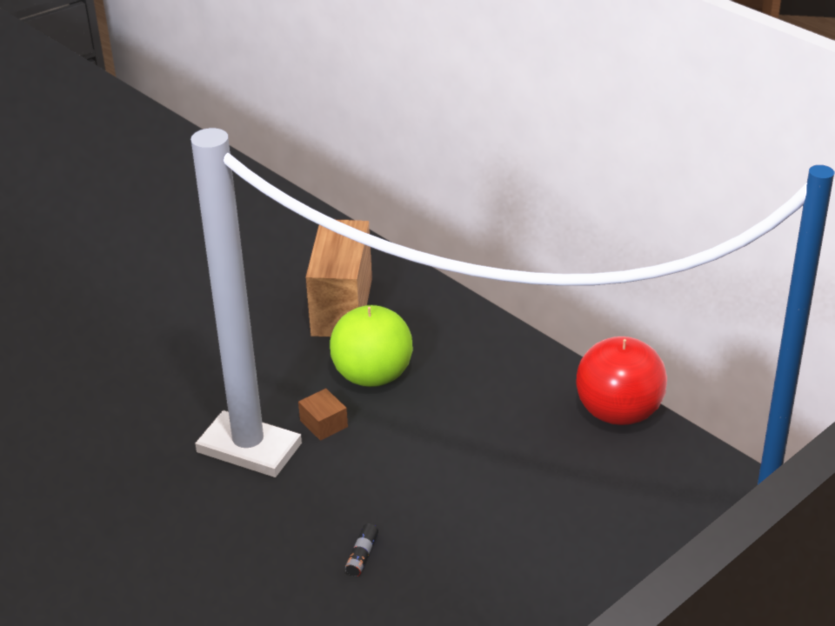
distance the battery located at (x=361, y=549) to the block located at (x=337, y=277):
32 cm
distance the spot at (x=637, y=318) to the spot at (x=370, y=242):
86 cm
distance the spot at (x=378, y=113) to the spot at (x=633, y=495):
100 cm
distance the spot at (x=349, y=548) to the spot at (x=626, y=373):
30 cm
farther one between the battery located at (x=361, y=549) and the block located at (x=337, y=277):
the block
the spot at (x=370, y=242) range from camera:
117 cm
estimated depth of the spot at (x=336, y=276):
148 cm
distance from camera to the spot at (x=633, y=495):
133 cm
